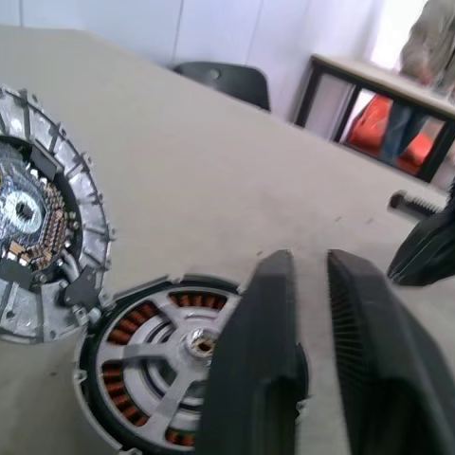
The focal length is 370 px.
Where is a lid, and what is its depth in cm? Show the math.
Position in the image: (40, 234)
Opposite edges: (41, 108), (41, 341)
Size in pixels = 341 - 108 = 233 px
True size: about 7.9 cm
Distance from the camera = focal length * true size / size in pixels = 370 * 7.9 / 233 = 12.5 cm
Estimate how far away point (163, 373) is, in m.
0.146
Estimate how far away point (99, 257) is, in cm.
15.3
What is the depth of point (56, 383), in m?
0.149
